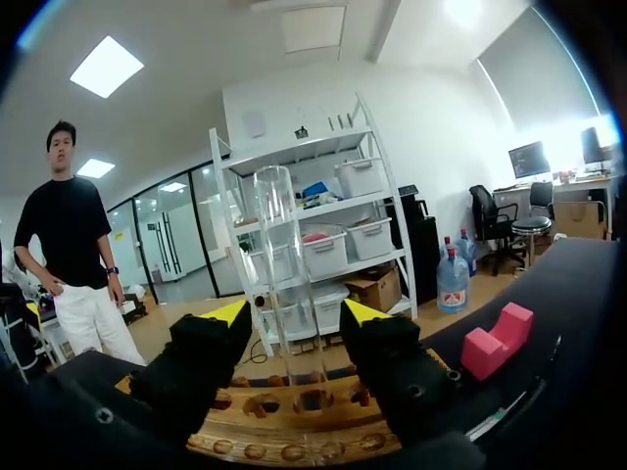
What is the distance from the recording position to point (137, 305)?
260.3 cm

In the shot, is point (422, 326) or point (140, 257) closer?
point (422, 326)

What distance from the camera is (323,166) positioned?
5.818ft

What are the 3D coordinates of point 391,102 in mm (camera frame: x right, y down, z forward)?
(920, -1275, 1673)

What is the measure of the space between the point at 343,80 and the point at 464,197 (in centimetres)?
175.7

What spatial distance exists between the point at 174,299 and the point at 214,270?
1.270m

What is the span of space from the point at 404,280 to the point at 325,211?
2.782 ft

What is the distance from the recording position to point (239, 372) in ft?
3.922

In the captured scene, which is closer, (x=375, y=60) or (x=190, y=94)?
(x=375, y=60)

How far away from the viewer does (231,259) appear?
324.5cm

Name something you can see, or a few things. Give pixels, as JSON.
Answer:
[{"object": "rack", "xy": [295, 431]}, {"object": "test tube", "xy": [291, 295]}, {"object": "pink block", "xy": [500, 338]}]

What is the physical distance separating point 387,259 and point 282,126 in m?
1.470

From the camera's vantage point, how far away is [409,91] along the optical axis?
1633mm

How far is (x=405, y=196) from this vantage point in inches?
63.22

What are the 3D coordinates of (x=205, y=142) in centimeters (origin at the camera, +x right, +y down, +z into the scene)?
(-156.7, -140.2, 293.9)

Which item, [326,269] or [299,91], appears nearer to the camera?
[326,269]

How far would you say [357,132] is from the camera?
128.6 cm

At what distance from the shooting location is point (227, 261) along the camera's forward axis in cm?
324.5
